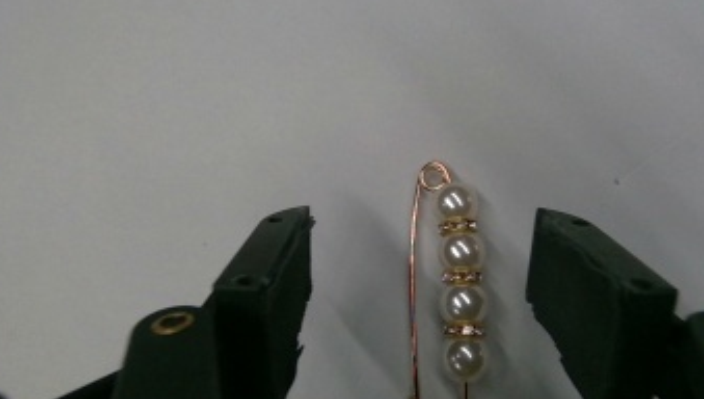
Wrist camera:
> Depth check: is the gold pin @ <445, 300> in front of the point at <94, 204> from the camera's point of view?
Yes.
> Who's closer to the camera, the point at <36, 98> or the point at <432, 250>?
point at <432, 250>
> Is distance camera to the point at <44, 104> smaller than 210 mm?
Yes.
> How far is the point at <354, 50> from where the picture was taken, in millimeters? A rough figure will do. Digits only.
135
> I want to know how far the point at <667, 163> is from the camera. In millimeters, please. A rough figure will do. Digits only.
109
